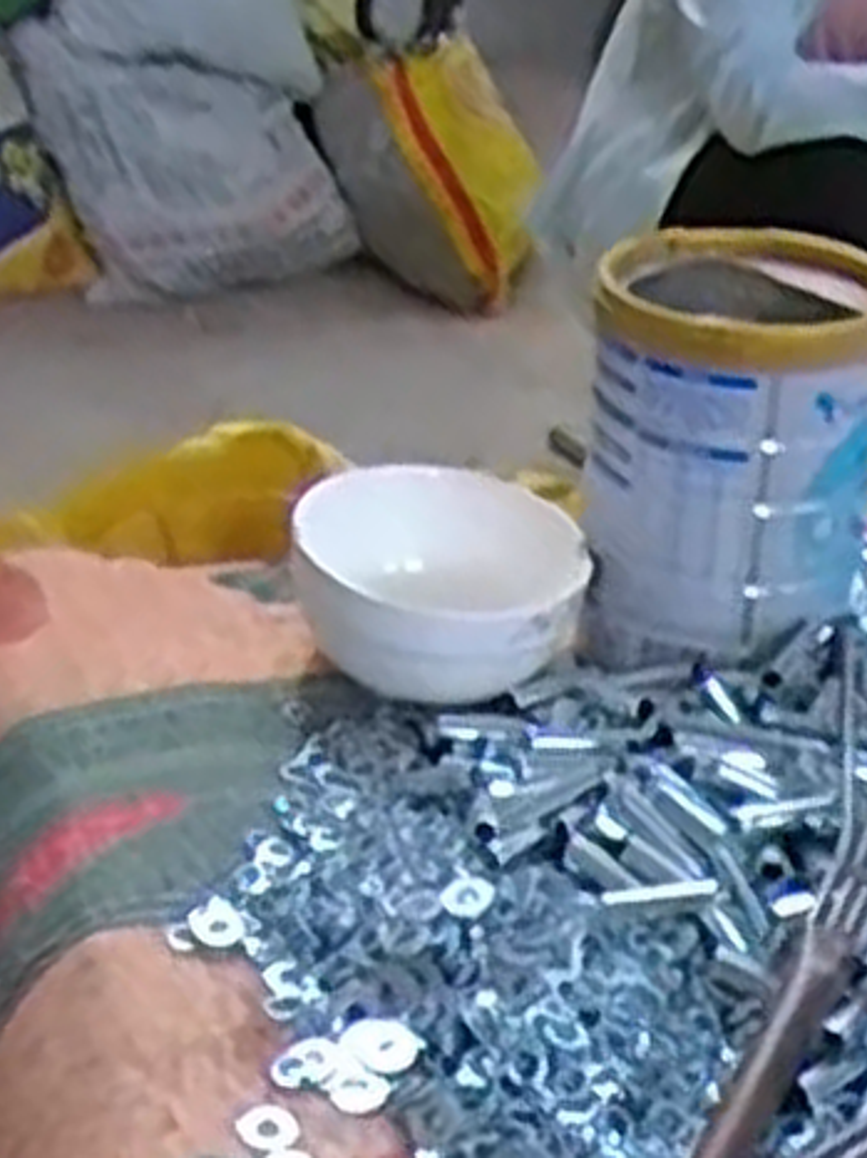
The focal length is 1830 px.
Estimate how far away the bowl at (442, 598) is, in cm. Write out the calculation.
Edge pixels: (289, 571), (594, 571)
Actual size ≈ 13.6 cm
Apparent size = 594 - 289 = 305 px
Depth = focal length * actual size / apparent size = 1830 * 13.6 / 305 = 81.6 cm
